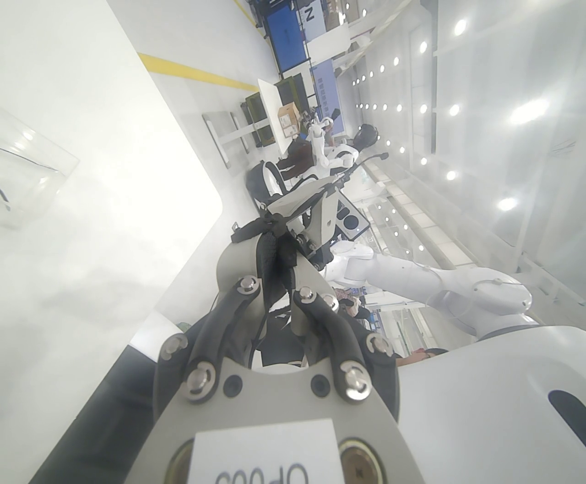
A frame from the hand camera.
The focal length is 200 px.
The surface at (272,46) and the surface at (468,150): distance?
Around 542.0 cm.
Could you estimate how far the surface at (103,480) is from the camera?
Around 46.2 cm.
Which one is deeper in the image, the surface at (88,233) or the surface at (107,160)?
The surface at (107,160).
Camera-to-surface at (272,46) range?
Around 534.0 cm.
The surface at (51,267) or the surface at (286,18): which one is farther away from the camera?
The surface at (286,18).
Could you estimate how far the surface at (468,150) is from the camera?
Around 452.8 cm.
